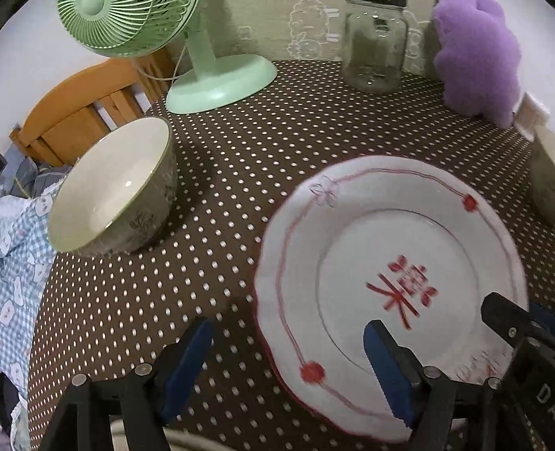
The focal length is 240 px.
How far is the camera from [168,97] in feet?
1.014

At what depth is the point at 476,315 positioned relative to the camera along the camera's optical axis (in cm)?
11.0

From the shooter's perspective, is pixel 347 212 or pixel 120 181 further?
pixel 120 181

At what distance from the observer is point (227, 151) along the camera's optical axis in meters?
0.229

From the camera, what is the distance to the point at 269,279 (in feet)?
0.408

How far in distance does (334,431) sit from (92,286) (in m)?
0.228

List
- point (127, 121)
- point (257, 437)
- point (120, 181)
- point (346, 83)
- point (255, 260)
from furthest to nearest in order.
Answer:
point (127, 121), point (346, 83), point (120, 181), point (255, 260), point (257, 437)

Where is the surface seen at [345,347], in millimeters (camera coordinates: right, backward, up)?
(38, -118, -66)

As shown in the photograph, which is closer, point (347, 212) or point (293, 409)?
point (293, 409)

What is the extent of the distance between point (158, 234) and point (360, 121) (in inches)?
8.74

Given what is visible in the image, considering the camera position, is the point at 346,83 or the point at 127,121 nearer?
the point at 346,83

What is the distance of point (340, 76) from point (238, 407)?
386mm

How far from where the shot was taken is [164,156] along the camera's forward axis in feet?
0.436

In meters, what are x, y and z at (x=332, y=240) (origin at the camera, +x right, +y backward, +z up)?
(0.035, -0.149, -0.009)

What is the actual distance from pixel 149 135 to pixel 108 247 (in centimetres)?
9.5

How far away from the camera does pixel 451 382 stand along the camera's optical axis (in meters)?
0.052

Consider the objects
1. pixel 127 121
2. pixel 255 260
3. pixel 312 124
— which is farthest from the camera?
pixel 127 121

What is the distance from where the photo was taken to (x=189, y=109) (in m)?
0.284

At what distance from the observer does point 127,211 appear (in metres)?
0.117

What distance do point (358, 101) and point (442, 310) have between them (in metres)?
0.241

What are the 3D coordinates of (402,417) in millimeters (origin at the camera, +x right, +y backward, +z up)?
(40, -52, -61)

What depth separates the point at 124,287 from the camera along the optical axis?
0.552 ft

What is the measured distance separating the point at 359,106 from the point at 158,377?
294 millimetres
